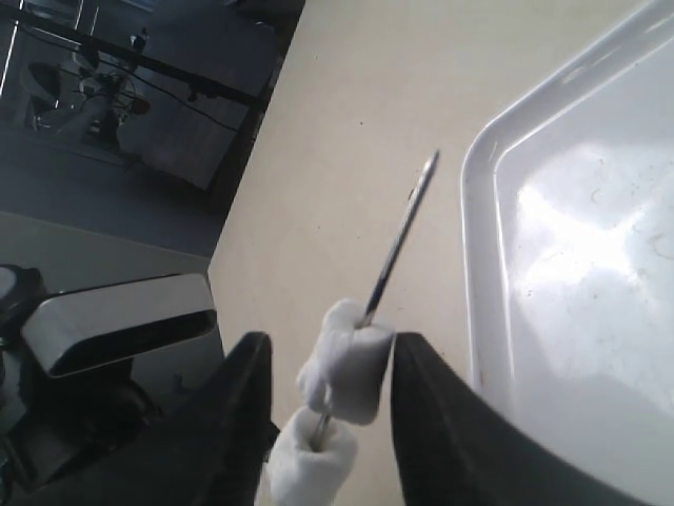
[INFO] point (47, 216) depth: 149 cm
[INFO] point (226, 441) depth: 7 cm
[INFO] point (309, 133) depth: 59 cm
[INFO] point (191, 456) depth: 7 cm
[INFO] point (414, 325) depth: 30 cm
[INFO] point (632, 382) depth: 18 cm
